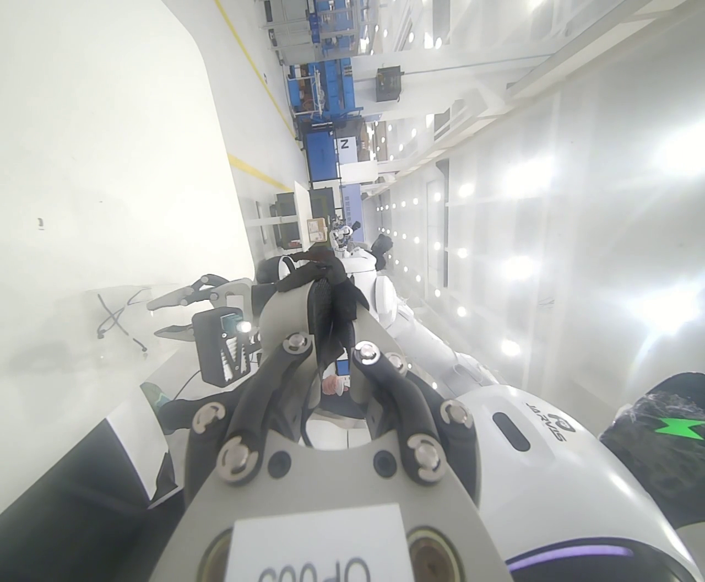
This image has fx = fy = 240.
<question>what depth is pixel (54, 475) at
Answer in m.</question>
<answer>0.52 meters</answer>
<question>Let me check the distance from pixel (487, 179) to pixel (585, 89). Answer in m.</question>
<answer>1.65 meters</answer>
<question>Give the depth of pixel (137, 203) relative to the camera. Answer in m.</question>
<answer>0.36 meters</answer>
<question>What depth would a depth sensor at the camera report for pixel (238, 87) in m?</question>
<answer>2.61 meters</answer>
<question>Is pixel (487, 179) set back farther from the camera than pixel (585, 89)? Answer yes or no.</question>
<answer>yes</answer>
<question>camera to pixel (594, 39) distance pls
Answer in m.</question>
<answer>3.07 meters</answer>
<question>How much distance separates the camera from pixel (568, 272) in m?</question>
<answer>3.62 meters</answer>
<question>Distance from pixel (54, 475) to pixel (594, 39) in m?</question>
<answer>5.76 meters</answer>
